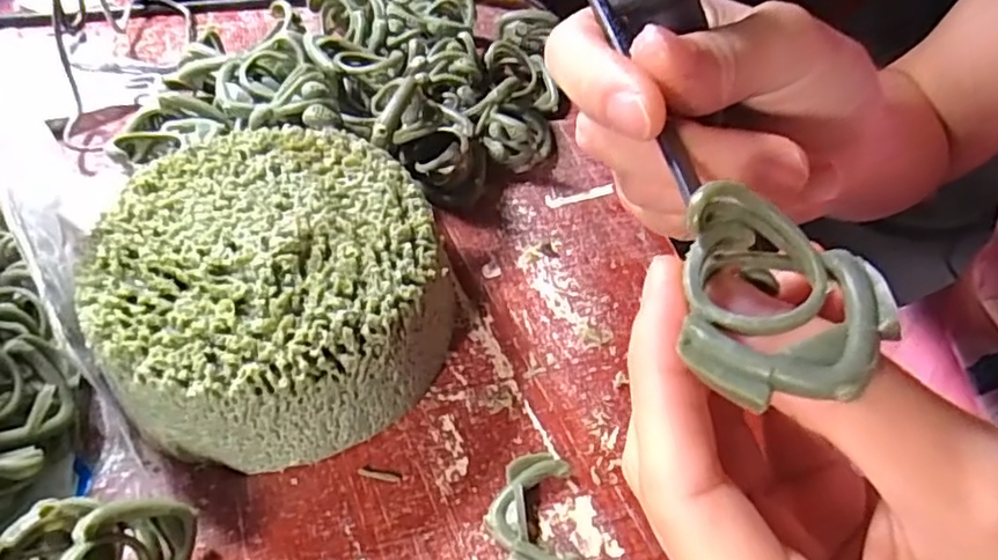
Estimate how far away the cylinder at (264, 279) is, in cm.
20.8
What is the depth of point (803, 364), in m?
0.106
